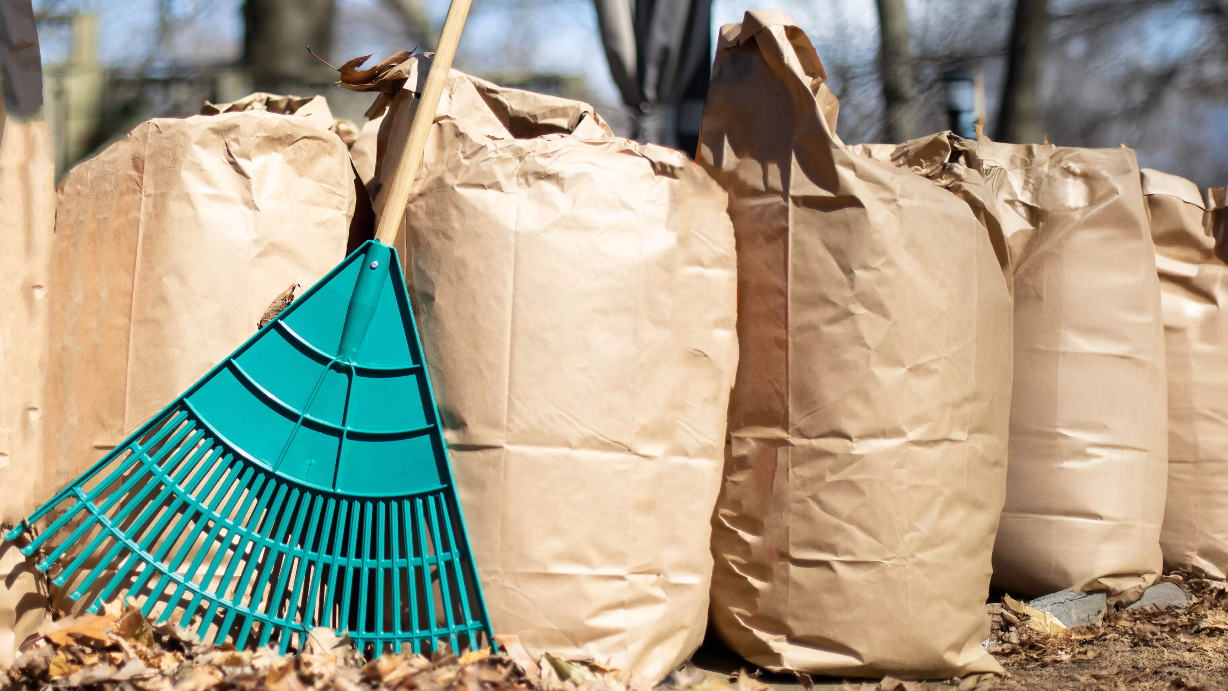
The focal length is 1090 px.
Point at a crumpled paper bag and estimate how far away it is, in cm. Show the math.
Location: (852, 384)
Endpoints: (784, 15), (892, 674)
Span in the image = sqrt((892 - 784)**2 + (674 - 15)**2) = 668 px
Actual span ~ 84.4 cm
Distance from the camera = focal length * actual span / span in the image = 1090 * 84.4 / 668 = 137.7 cm
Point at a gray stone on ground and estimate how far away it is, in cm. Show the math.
Location: (1074, 606)
Endpoints: (1028, 603), (1108, 609)
Span in the image = sqrt((1108 - 1028)**2 + (609 - 603)**2) = 80 px
Actual span ~ 12.2 cm
Distance from the camera = focal length * actual span / span in the image = 1090 * 12.2 / 80 = 166.2 cm
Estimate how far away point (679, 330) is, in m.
1.36
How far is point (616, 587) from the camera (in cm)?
129.7
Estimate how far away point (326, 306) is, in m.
1.32
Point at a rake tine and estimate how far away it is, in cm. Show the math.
Location: (180, 530)
Endpoints: (141, 615), (218, 447)
Span in the image = sqrt((218 - 141)**2 + (615 - 447)**2) = 185 px
Actual span ~ 21.2 cm
Distance from the camera = focal length * actual span / span in the image = 1090 * 21.2 / 185 = 124.9 cm
